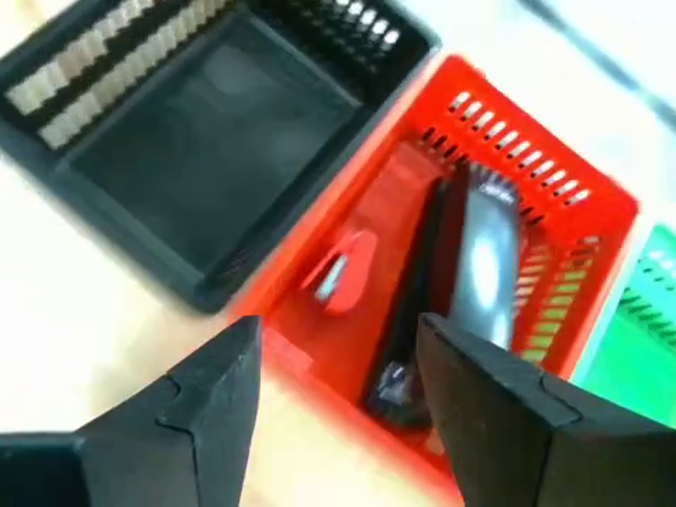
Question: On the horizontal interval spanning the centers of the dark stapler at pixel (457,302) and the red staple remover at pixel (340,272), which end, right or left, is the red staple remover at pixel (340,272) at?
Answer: left

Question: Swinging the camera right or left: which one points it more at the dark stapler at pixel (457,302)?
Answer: right

